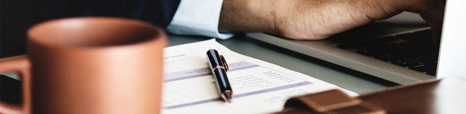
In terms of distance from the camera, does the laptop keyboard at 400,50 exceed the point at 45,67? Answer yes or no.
Yes
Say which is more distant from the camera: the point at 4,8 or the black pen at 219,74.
The point at 4,8
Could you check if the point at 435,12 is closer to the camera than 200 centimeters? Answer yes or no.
Yes
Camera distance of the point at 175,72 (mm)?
953 millimeters
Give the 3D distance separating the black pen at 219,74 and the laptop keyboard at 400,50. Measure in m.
0.255 meters
